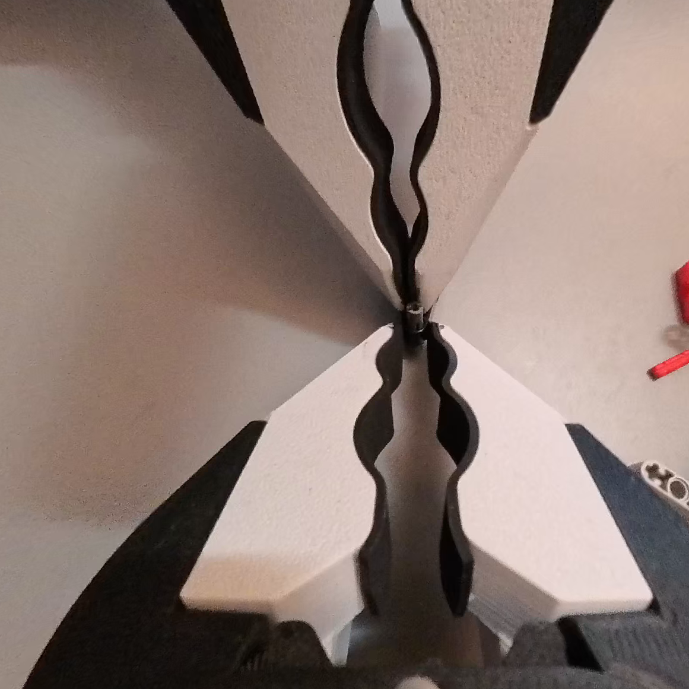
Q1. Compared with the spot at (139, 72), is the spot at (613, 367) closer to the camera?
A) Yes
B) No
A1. A

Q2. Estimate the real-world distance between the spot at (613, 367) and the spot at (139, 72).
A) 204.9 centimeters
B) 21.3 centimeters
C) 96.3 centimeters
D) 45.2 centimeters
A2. B

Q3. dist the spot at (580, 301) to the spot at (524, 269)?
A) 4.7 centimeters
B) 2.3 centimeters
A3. B

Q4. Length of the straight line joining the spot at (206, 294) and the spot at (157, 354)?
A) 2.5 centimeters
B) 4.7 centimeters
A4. A

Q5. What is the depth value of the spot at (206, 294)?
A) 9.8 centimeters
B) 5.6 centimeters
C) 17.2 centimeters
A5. C

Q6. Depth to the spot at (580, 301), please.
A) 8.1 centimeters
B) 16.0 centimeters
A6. B

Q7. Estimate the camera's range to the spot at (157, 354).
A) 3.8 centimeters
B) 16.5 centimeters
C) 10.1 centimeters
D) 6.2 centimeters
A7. B

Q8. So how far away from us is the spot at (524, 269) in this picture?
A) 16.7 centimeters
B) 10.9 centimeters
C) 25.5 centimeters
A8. A

